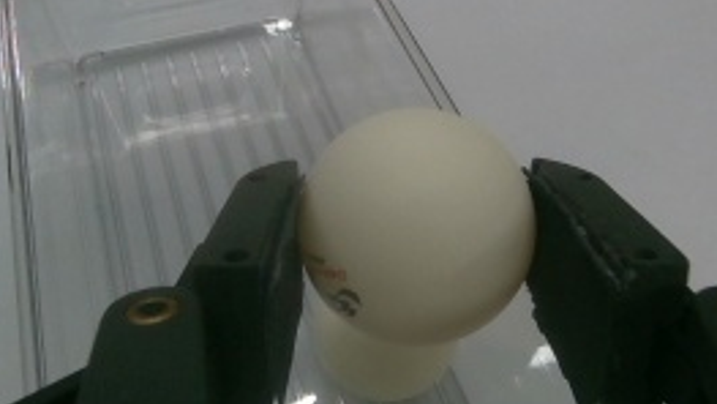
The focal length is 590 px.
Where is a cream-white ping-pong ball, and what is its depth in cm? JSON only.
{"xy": [415, 214], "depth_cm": 7.0}
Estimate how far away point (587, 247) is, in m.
0.08
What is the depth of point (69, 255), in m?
0.19
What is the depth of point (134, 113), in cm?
22.8
